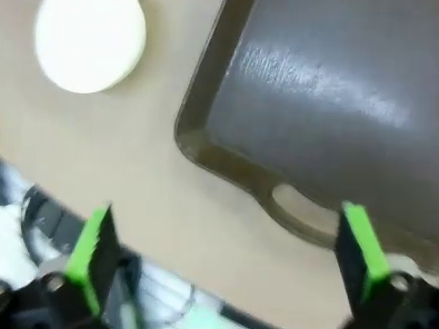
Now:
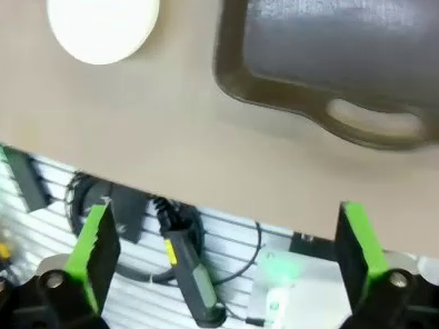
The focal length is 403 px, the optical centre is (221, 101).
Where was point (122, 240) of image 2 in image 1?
hidden
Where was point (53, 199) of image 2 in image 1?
[12, 201]
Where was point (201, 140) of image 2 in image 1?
[151, 188]
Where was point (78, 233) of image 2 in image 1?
[25, 239]
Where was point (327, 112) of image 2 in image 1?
[272, 196]
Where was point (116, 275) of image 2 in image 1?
hidden
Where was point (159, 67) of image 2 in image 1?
[128, 108]
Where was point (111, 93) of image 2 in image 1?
[79, 120]
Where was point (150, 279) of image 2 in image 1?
hidden
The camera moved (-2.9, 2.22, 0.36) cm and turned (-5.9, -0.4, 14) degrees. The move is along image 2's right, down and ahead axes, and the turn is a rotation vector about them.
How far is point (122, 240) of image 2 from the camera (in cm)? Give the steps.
In image 1: hidden, so can't triangulate
Depth ≈ 64.4 cm
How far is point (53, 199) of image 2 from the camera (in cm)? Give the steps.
In image 1: (12, 201)
Lens distortion: too large to triangulate
Depth ≈ 66.5 cm
